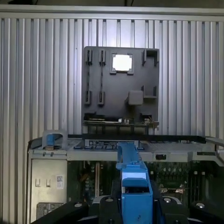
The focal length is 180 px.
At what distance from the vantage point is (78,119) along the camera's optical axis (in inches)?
19.89

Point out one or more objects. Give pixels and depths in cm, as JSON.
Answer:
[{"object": "blue bracket", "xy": [134, 187], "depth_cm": 11.1}]

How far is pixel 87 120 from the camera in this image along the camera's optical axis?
1.408ft

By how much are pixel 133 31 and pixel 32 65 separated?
0.296m

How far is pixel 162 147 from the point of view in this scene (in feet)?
1.282

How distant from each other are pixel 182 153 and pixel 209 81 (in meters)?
0.275

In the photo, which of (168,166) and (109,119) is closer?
(109,119)

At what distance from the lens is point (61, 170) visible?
33.9cm

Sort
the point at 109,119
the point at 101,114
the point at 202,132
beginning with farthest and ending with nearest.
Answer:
the point at 202,132
the point at 101,114
the point at 109,119

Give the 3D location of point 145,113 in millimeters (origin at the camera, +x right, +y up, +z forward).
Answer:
(91, -3, 492)

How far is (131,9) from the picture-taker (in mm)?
510

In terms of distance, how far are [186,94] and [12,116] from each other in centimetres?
48.2

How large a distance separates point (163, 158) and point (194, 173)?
202mm

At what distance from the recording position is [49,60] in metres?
0.511

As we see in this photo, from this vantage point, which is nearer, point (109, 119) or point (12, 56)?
point (109, 119)

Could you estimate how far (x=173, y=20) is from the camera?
508mm

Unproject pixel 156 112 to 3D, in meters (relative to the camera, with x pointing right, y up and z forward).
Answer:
(0.120, -0.002, 0.494)

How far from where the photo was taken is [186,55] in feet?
1.653
